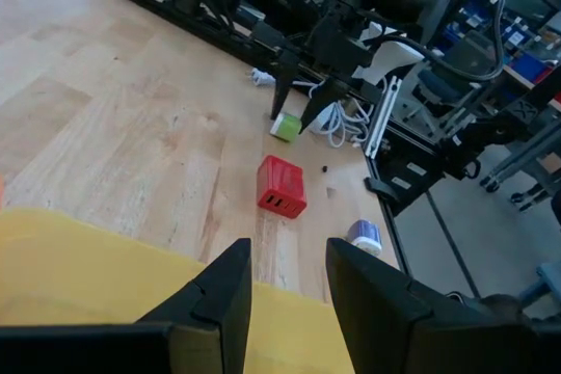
**Question:** does the gripper need to shift left to line up with the yellow tray at (37,270)
Write 1 for yes and 0 for no.
**Answer:** 1

**Question:** Euclidean distance, fingertips → the red adapter at (282,197)? A rough figure will do. Use a full sentence.
**Answer:** Distance from the claw tips to the red adapter at (282,197) is estimated at 22 centimeters.

**Question:** Up or down, going by the wrist camera, to point the end effector at the yellow tray at (37,270)? Use a full sentence.
**Answer:** Judging by the wrist camera, the tool tip reaches alignment with the yellow tray at (37,270) by moving down.

